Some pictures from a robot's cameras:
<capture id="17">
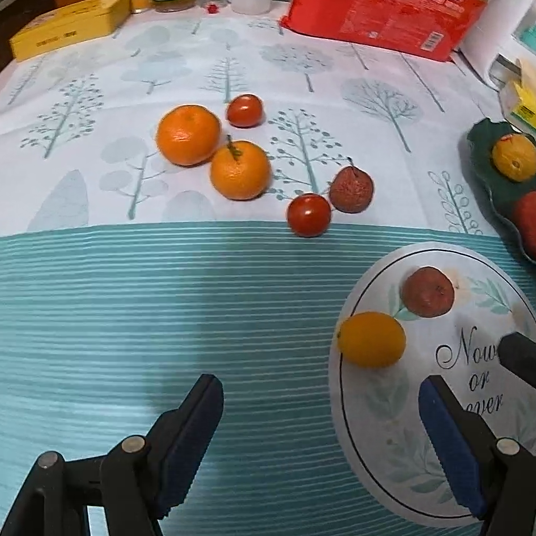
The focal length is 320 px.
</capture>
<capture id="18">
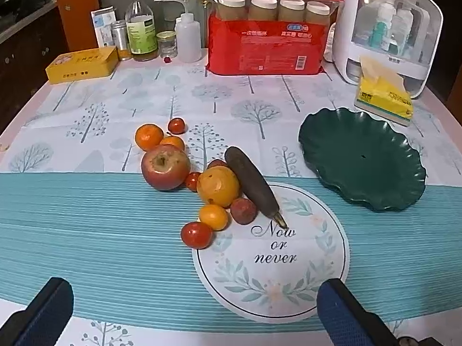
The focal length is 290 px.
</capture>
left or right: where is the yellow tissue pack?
Right.

